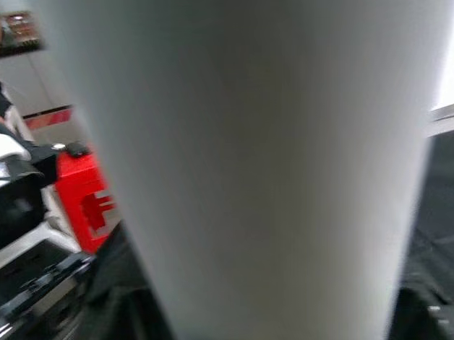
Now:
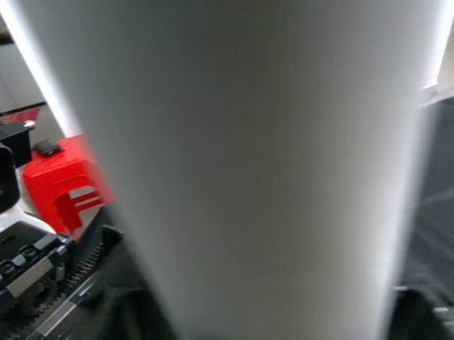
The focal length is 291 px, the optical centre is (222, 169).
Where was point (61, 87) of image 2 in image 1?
moved
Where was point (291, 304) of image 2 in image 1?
out of view
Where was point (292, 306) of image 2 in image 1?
out of view
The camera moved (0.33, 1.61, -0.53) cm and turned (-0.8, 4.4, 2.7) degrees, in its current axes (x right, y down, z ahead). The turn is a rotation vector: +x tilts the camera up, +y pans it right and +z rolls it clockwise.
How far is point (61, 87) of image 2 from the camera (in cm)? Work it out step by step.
Same point in image 1: it moved, so can't triangulate
Depth ≈ 5.0 cm
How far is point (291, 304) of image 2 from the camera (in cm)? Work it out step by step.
Same point in image 1: out of view, so can't triangulate
Depth ≈ 5.9 cm
